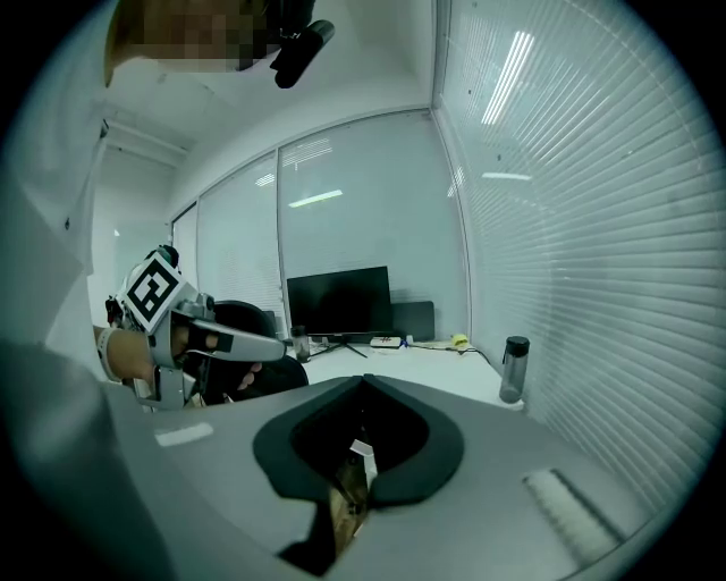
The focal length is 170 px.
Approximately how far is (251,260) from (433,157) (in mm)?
1574

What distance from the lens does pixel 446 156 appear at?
2.881 ft

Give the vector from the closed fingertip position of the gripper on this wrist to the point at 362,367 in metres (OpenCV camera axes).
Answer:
(0.012, 0.300, 0.663)

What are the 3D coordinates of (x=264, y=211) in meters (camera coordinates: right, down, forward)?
(-0.791, -0.661, 1.225)

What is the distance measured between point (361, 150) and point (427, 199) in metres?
0.59

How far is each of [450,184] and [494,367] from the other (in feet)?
3.46

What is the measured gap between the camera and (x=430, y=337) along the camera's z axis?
0.94 m

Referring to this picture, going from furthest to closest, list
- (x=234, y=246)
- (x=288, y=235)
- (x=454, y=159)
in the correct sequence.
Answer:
1. (x=234, y=246)
2. (x=288, y=235)
3. (x=454, y=159)

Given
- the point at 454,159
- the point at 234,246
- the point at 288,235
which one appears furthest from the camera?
the point at 234,246

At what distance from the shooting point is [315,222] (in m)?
1.12

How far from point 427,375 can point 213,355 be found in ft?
2.29

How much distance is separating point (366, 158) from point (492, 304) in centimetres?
117.7

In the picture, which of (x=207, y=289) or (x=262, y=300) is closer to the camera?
(x=262, y=300)

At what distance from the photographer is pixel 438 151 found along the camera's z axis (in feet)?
2.93

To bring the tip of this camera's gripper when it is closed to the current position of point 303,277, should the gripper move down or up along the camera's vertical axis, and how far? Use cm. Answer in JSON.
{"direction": "up", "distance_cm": 13.9}

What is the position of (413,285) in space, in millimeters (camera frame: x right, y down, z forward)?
(312, -40, 1002)

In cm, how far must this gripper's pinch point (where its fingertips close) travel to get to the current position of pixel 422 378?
63.2

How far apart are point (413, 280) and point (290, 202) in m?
1.06

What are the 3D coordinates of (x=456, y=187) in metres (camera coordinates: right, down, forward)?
(0.582, -0.639, 0.876)

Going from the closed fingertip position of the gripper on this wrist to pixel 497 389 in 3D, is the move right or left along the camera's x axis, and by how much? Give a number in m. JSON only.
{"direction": "right", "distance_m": 0.465}

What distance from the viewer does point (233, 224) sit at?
1.33m

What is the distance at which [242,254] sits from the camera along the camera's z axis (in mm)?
1309

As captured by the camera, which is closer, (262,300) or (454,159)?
(454,159)

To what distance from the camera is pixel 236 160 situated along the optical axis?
1274mm

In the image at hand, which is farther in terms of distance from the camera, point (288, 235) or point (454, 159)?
point (288, 235)

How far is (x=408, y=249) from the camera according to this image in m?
0.99

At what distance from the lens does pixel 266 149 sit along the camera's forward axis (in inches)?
46.05
